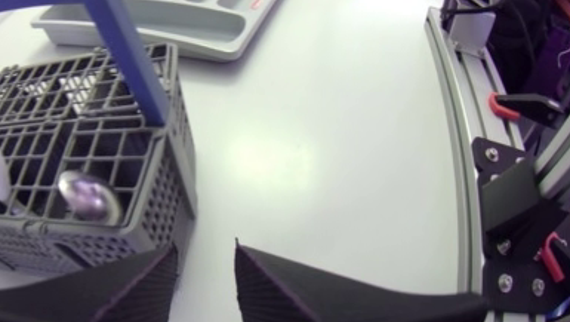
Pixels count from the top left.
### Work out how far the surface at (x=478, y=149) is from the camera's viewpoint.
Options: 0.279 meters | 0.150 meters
0.279 meters

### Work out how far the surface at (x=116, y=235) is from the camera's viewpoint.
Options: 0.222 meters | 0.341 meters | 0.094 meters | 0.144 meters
0.144 meters

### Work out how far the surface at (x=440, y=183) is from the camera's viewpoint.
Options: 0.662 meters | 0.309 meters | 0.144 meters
0.309 meters

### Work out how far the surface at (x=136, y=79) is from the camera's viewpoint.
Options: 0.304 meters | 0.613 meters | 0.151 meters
0.151 meters

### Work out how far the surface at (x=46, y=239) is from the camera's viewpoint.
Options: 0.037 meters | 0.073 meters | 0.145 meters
0.145 meters

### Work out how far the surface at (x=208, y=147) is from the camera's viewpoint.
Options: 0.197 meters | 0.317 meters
0.317 meters

